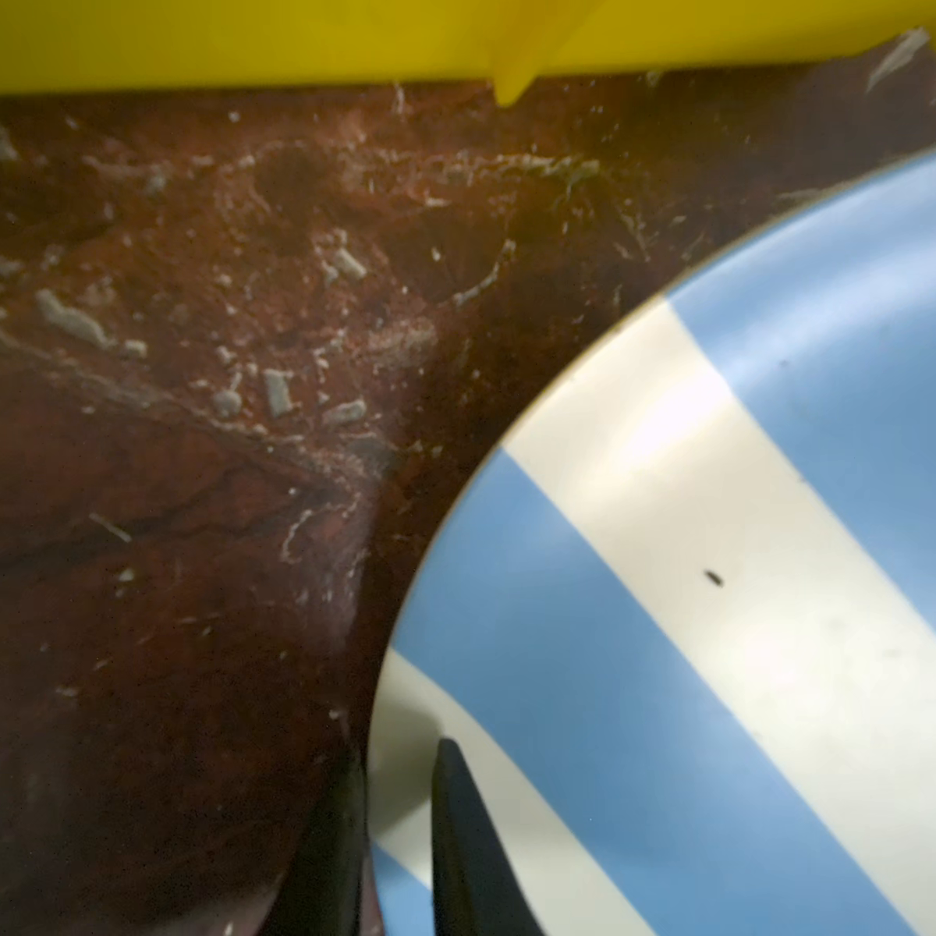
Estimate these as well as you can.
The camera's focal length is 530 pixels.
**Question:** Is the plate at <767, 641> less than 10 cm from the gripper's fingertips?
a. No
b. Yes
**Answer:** b. Yes

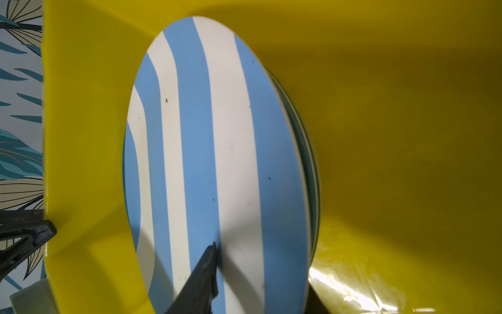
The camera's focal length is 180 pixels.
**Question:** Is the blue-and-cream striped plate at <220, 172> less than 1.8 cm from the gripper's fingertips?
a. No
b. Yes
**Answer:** a. No

